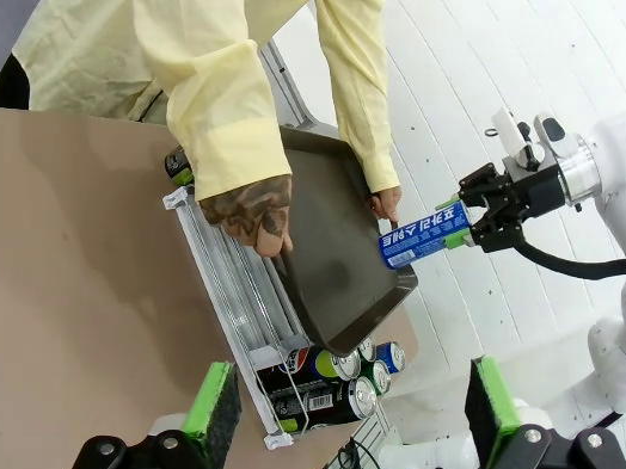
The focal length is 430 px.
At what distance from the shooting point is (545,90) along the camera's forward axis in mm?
1764

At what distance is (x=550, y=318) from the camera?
71.56 inches

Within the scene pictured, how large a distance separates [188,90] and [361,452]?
91.3 cm

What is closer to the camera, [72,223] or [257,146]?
[257,146]

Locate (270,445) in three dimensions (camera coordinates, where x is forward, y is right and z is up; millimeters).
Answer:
(545, -55, -290)

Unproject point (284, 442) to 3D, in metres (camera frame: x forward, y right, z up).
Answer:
(0.541, -0.035, -0.281)

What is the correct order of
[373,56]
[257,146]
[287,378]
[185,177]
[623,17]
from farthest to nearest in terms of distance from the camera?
1. [623,17]
2. [373,56]
3. [185,177]
4. [287,378]
5. [257,146]

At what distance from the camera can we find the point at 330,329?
19.87 inches

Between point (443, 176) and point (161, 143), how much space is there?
1.690 metres

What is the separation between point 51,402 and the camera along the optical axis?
335 mm

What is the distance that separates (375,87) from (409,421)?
6.635 ft

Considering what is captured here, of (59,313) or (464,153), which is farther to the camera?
(464,153)

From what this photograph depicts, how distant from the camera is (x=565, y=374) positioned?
69.73 inches

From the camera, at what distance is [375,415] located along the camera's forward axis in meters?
1.083

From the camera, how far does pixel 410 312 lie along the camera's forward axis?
2.208 m

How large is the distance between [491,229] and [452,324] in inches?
67.06

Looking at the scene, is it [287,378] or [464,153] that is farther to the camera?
[464,153]

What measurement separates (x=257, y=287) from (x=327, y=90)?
3.113ft

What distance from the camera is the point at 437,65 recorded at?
6.523 ft

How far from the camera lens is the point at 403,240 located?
578 millimetres

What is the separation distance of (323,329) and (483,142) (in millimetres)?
1742

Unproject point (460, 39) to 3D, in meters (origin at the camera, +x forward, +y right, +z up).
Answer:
(1.917, 0.740, 0.958)

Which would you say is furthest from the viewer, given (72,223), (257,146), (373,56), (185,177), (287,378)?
(373,56)
